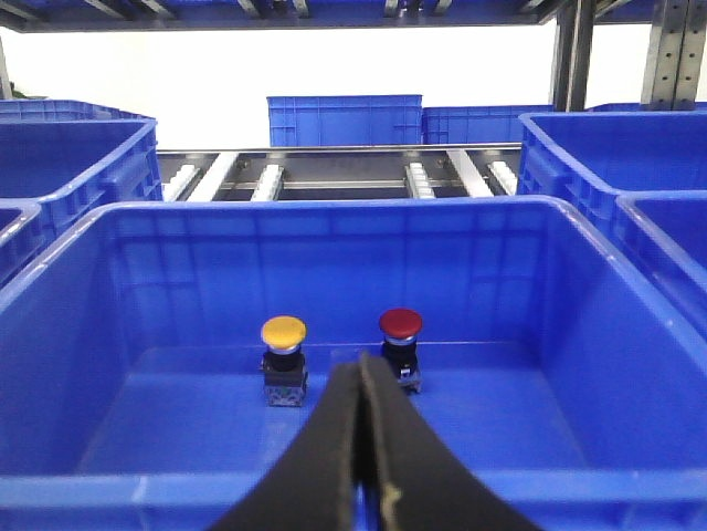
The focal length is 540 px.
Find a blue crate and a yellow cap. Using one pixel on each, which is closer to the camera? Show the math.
Blue crate: at (303, 121), depth ≈ 151.3 cm
Yellow cap: at (283, 332), depth ≈ 46.4 cm
Depths: 46.4 < 151.3
Closer to the camera: yellow cap
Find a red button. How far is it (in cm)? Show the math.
Location: (401, 323)
Edge pixels: (379, 323), (422, 323)
Size in pixels = 422 - 379 = 43 px
Real size ≈ 3.7 cm
Distance = focal length × real size / size in pixels = 540 × 3.7 / 43 = 46.5 cm
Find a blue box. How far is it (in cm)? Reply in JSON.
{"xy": [445, 124], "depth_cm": 184.6}
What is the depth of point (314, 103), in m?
1.505
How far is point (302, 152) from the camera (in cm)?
116.7
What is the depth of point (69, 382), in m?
0.423
